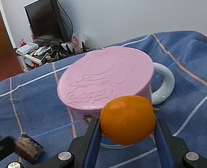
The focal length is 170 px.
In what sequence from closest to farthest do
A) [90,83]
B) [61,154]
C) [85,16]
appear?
1. [61,154]
2. [90,83]
3. [85,16]

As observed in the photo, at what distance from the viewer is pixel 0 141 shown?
0.143m

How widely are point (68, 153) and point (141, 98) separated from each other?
0.198 ft

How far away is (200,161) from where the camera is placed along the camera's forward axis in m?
0.067

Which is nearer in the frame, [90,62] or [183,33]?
[90,62]

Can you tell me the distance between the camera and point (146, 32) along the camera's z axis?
96.8 centimetres

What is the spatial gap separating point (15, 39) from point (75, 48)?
2880mm

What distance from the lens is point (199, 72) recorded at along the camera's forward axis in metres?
0.188

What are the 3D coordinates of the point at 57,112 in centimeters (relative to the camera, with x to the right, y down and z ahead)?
(-7.2, 4.4, 26.0)

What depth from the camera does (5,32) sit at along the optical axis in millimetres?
3673

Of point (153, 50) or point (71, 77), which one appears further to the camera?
point (153, 50)

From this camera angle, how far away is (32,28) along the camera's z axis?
6.239 ft

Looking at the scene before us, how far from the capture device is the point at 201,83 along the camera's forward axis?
17.7cm

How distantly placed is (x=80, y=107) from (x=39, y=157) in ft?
0.381

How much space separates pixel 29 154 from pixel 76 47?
1.267 meters

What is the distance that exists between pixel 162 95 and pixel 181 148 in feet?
0.427

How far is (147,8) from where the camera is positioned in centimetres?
87.2

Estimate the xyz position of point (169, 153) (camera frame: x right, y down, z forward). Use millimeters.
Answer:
(33, 36, 79)

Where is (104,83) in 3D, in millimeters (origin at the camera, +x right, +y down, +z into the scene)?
(1, -1, 164)

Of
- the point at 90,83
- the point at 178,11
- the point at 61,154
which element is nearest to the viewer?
the point at 61,154

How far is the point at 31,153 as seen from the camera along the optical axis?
0.185 meters

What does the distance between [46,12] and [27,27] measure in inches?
52.13

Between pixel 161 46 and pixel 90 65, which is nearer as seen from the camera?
pixel 90 65
